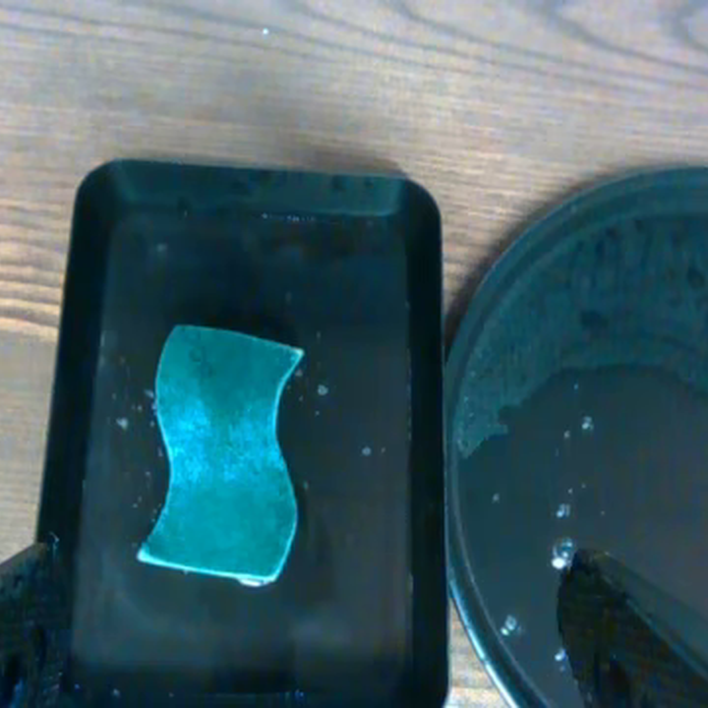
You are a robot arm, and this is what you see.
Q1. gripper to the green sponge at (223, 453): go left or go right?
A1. left

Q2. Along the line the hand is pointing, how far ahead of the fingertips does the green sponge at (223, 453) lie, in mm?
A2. about 182 millimetres

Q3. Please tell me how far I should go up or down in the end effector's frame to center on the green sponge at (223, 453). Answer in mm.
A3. down: 104 millimetres

